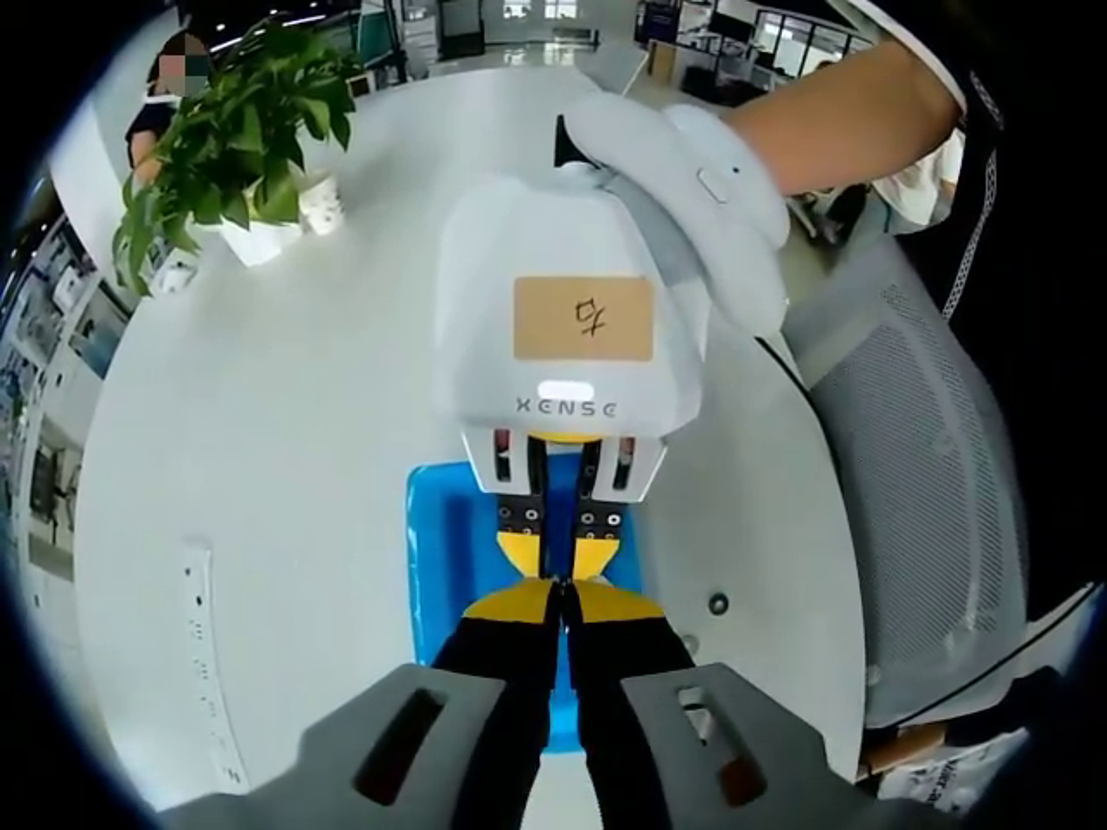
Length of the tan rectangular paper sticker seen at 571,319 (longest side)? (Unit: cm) 2.5 centimetres
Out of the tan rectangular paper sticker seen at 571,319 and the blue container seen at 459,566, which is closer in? the tan rectangular paper sticker
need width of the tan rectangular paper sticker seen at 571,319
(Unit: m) 0.015 metres
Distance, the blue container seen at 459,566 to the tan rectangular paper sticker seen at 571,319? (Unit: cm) 20.2 centimetres
